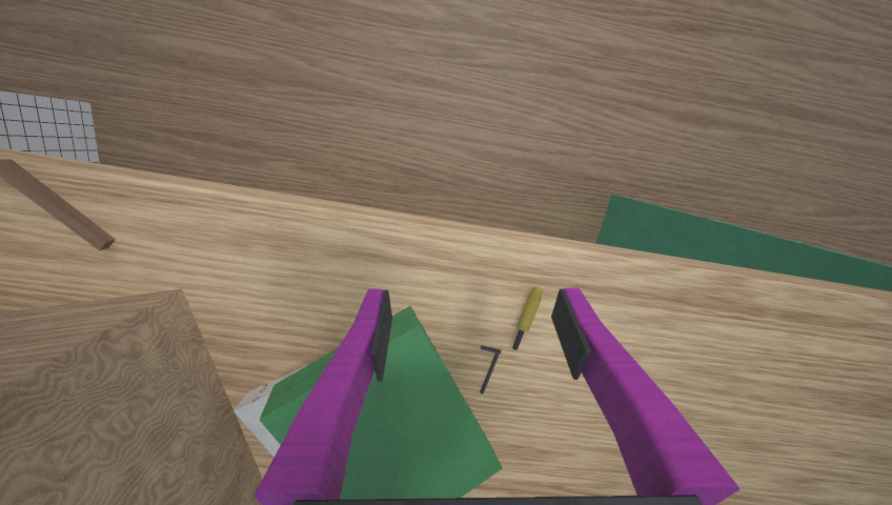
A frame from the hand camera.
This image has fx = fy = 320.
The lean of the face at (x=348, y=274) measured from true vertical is 90°.
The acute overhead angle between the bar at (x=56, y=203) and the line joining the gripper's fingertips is 48°.
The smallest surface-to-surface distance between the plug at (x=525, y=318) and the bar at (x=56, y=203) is 270 mm.
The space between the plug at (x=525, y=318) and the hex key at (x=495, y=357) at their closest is 9 mm.
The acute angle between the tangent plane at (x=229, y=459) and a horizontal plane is 90°.
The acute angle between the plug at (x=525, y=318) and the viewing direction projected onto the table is 19°.
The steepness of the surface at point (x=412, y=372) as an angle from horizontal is 16°.
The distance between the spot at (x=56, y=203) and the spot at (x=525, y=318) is 299 mm.
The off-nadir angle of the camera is 18°.
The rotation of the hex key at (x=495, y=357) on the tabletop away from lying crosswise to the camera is 73°.
